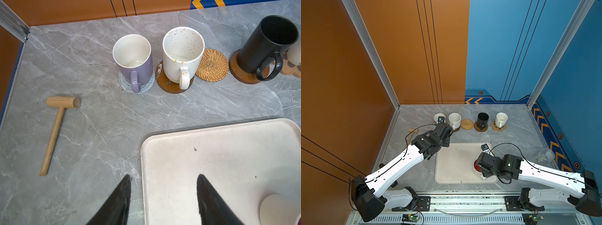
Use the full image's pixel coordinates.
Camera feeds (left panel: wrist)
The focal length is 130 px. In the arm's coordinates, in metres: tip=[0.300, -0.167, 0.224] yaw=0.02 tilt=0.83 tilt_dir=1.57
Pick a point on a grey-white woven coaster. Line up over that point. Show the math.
Grey-white woven coaster: at (146, 87)
Going straight down, the gripper lands at: (164, 167)
Offset right in the image ≈ -0.047 m
Offset up in the image ≈ 0.193 m
Image right, in the arm's axes = (cos(yaw), sin(yaw)) = (cos(0.02), sin(0.02)) = (1.000, 0.020)
Image up, in the arm's axes = (-sin(yaw), cos(yaw)) = (-0.020, 1.000)
Move = offset right × image right + offset up × image up = -0.047 × (1.000, 0.020) + 0.193 × (-0.020, 1.000) = (-0.051, 0.192) m
Target = tip + move = (0.300, -0.167) + (-0.051, 0.192) = (0.249, 0.025) m
Distance to move = √((-0.051)² + 0.192²) = 0.199 m
Lined up already (within 0.02 m)? 0.199 ≥ 0.02, so no
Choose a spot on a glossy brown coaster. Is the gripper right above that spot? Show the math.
Glossy brown coaster: at (167, 86)
Going straight down, the gripper lands at: (164, 167)
Offset right in the image ≈ 0.011 m
Offset up in the image ≈ 0.194 m
Image right, in the arm's axes = (cos(yaw), sin(yaw)) = (cos(0.02), sin(0.02)) = (1.000, 0.020)
Image up, in the arm's axes = (-sin(yaw), cos(yaw)) = (-0.020, 1.000)
Move = offset right × image right + offset up × image up = 0.011 × (1.000, 0.020) + 0.194 × (-0.020, 1.000) = (0.007, 0.194) m
Target = tip + move = (0.300, -0.167) + (0.007, 0.194) = (0.307, 0.027) m
Distance to move = √(0.007² + 0.194²) = 0.194 m
Lined up (within 0.02 m)? 0.194 ≥ 0.02, so no
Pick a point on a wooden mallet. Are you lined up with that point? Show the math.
Wooden mallet: at (54, 132)
Going straight down, the gripper lands at: (164, 167)
Offset right in the image ≈ -0.266 m
Offset up in the image ≈ 0.076 m
Image right, in the arm's axes = (cos(yaw), sin(yaw)) = (cos(0.02), sin(0.02)) = (1.000, 0.020)
Image up, in the arm's axes = (-sin(yaw), cos(yaw)) = (-0.020, 1.000)
Move = offset right × image right + offset up × image up = -0.266 × (1.000, 0.020) + 0.076 × (-0.020, 1.000) = (-0.268, 0.071) m
Target = tip + move = (0.300, -0.167) + (-0.268, 0.071) = (0.032, -0.096) m
Distance to move = √((-0.268)² + 0.071²) = 0.277 m
Lined up (within 0.02 m)? 0.277 ≥ 0.02, so no
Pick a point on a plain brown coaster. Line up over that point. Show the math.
Plain brown coaster: at (240, 75)
Going straight down, the gripper lands at: (164, 167)
Offset right in the image ≈ 0.212 m
Offset up in the image ≈ 0.223 m
Image right, in the arm's axes = (cos(yaw), sin(yaw)) = (cos(0.02), sin(0.02)) = (1.000, 0.020)
Image up, in the arm's axes = (-sin(yaw), cos(yaw)) = (-0.020, 1.000)
Move = offset right × image right + offset up × image up = 0.212 × (1.000, 0.020) + 0.223 × (-0.020, 1.000) = (0.208, 0.227) m
Target = tip + move = (0.300, -0.167) + (0.208, 0.227) = (0.508, 0.060) m
Distance to move = √(0.208² + 0.227²) = 0.308 m
Lined up already (within 0.02 m)? 0.308 ≥ 0.02, so no
